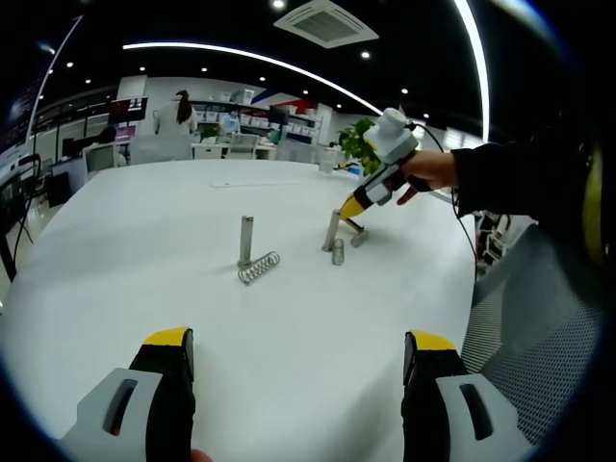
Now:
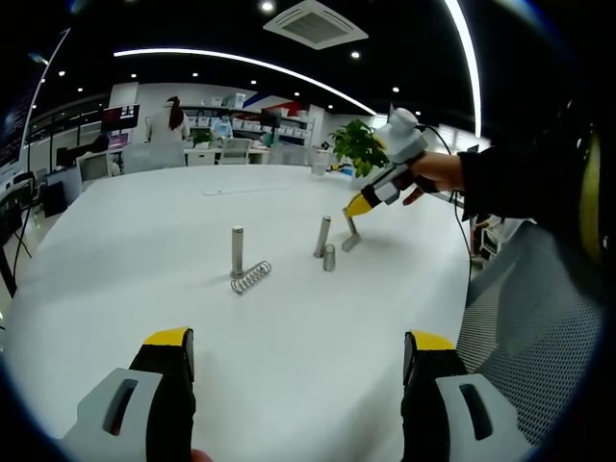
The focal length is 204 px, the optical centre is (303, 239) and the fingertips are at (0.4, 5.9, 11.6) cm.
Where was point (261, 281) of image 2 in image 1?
[269, 272]
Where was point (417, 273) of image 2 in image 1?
[422, 272]
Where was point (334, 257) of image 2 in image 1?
[343, 251]
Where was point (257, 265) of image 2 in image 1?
[265, 255]
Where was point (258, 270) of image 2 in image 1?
[266, 261]
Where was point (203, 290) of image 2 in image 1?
[208, 280]
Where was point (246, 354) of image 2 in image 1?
[252, 347]
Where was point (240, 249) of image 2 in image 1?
[249, 238]
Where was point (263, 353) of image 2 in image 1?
[269, 346]
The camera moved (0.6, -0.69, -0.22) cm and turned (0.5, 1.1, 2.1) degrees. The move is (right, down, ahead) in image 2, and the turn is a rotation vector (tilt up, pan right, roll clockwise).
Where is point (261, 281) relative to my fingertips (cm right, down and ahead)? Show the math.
Match in image 1: (269, 272)
Lens distortion: small
With the camera's turn undone = (269, 272) rotated by (-0.5, -1.1, -2.1) degrees = (266, 275)
Parallax in y = 275 - 281 = -6 px, too small to triangulate
Depth by eye ≈ 21.7 cm
Right of the camera ≈ -4.6 cm
Down from the camera ≈ 4.7 cm
From the fingertips = (right, down, depth) - fingertips = (-4.6, 4.7, 21.7) - (0.4, 5.9, 11.6) = (-5.0, -1.2, 10.1) cm
Is that point where the fingertips would close? no
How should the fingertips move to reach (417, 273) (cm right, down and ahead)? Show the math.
Match in image 1: (422, 272)
Lens distortion: too large to triangulate
Depth by eye ≈ 28.2 cm
Right of the camera ≈ 17.9 cm
Down from the camera ≈ 5.4 cm
From the fingertips = (right, down, depth) - fingertips = (17.9, 5.4, 28.2) - (0.4, 5.9, 11.6) = (17.5, -0.5, 16.6) cm
Is that point where the fingertips would close? no
